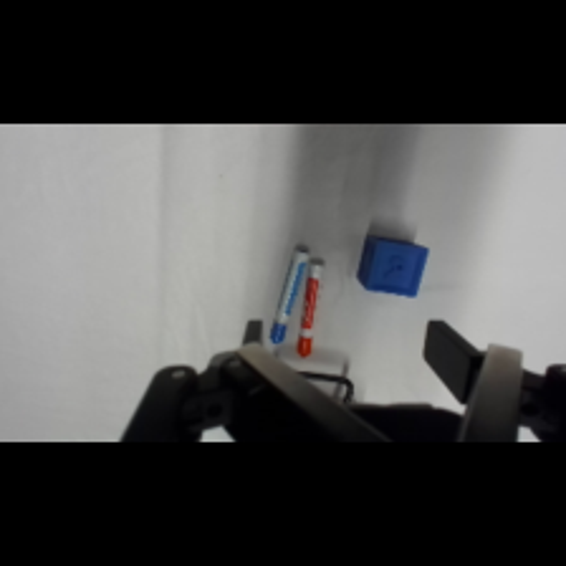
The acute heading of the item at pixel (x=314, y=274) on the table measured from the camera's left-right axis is 84 degrees.
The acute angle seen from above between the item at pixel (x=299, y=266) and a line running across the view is 74 degrees.
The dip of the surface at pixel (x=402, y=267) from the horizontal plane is 1 degree.
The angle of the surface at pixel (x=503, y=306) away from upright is 90 degrees.
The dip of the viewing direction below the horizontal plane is 77 degrees.
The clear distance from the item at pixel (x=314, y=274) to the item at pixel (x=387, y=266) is 4.2 centimeters.
